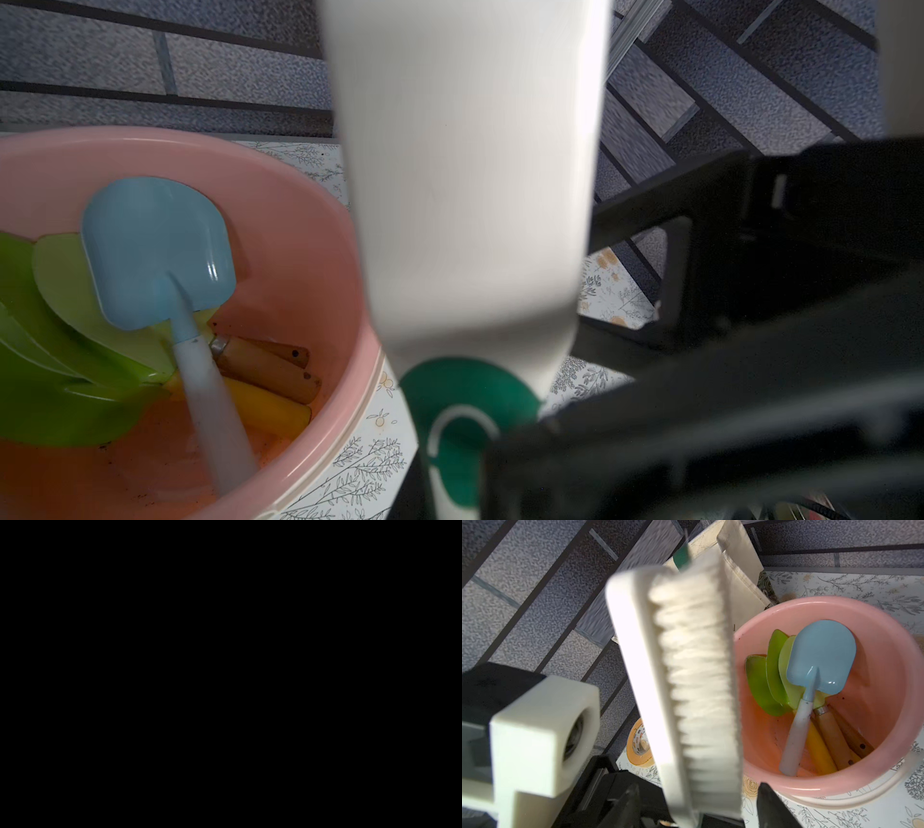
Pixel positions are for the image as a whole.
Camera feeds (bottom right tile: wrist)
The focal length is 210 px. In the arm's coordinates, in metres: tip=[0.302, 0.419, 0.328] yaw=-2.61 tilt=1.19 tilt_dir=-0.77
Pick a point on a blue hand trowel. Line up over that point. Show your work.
Blue hand trowel: at (820, 660)
Going straight down, the gripper lands at: (697, 795)
Gap right in the picture ≈ 0.076 m
Gap up in the picture ≈ 0.162 m
Picture right, in the arm's axes = (cos(yaw), sin(yaw)) = (cos(-2.61), sin(-2.61)) = (-0.862, -0.507)
Picture up, in the arm's axes = (-sin(yaw), cos(yaw)) = (0.507, -0.862)
Move = gap right × picture right + gap up × picture up = 0.076 × (-0.862, -0.507) + 0.162 × (0.507, -0.862) = (0.017, -0.178) m
Target = tip + move = (0.302, 0.419) + (0.017, -0.178) = (0.319, 0.241) m
Distance to move = √(0.017² + (-0.178)²) = 0.179 m
Already lined up (within 0.02 m)? 0.179 ≥ 0.02, so no
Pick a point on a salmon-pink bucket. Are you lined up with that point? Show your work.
Salmon-pink bucket: at (921, 681)
Going straight down, the gripper lands at: (697, 795)
Gap right in the picture ≈ 0.134 m
Gap up in the picture ≈ 0.085 m
Picture right, in the arm's axes = (cos(yaw), sin(yaw)) = (cos(-2.61), sin(-2.61)) = (-0.862, -0.507)
Picture up, in the arm's axes = (-sin(yaw), cos(yaw)) = (0.507, -0.862)
Move = gap right × picture right + gap up × picture up = 0.134 × (-0.862, -0.507) + 0.085 × (0.507, -0.862) = (-0.072, -0.141) m
Target = tip + move = (0.302, 0.419) + (-0.072, -0.141) = (0.230, 0.278) m
Distance to move = √((-0.072)² + (-0.141)²) = 0.158 m
Lined up (within 0.02 m)? 0.158 ≥ 0.02, so no
